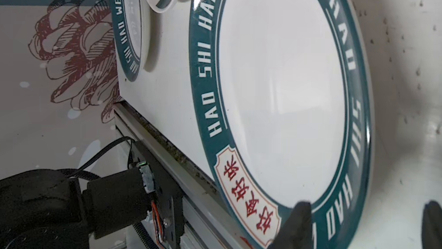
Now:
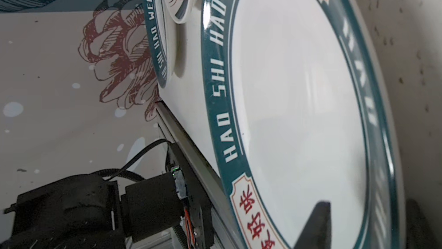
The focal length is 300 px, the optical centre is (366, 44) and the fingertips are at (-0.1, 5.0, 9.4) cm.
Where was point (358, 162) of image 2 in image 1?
[338, 108]
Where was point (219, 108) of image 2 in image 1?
[205, 88]
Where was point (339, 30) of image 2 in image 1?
[325, 3]
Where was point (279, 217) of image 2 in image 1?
[262, 180]
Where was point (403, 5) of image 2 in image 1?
out of view
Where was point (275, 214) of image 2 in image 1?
[259, 178]
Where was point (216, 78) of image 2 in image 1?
[203, 60]
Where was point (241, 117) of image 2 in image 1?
[226, 95]
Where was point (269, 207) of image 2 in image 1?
[253, 172]
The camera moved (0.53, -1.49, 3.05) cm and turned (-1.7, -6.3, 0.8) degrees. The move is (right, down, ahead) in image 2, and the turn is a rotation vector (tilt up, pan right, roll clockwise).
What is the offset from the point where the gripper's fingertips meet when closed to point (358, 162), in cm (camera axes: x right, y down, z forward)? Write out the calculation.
Match in image 1: (338, 108)
Lens distortion: small
Without the rotation = (338, 108) rotated by (1.7, 6.3, -0.8) degrees = (372, 99)
Disparity in y = 99 - 162 = -63 px
Pixels from centre = 99 - 44 = 55 px
Depth = (focal length * move down - pixels from centre * move ahead) / disparity = (300 * (-1.49) - 55 * 3.05) / (-63) = (-447 - 167.75) / (-63) = -614.75 / (-63) = 9.8 cm
Right of the camera ≈ -0.3 cm
Down from the camera ≈ 3.6 cm
From the fingertips = (right, down, depth) - fingertips = (-0.3, 3.6, 9.8) - (-0.1, 5.0, 9.4) = (-0.2, -1.4, 0.4) cm
Would the fingertips close on that exact spot? maybe
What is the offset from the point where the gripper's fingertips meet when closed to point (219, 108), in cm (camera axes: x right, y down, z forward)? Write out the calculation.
Match in image 1: (205, 88)
Lens distortion: small
Without the rotation = (205, 88) rotated by (1.7, 6.3, -0.8) degrees = (246, 79)
Disparity in y = 79 - 108 = -29 px
Pixels from centre = 79 - 44 = 35 px
Depth = (focal length * move down - pixels from centre * move ahead) / disparity = (300 * (-1.49) - 35 * 3.05) / (-29) = (-447 - 106.75) / (-29) = -553.75 / (-29) = 19.1 cm
Right of the camera ≈ -9.3 cm
Down from the camera ≈ 3.8 cm
From the fingertips = (right, down, depth) - fingertips = (-9.3, 3.8, 19.1) - (-0.1, 5.0, 9.4) = (-9.2, -1.2, 9.7) cm
Would the fingertips close on that exact spot? no
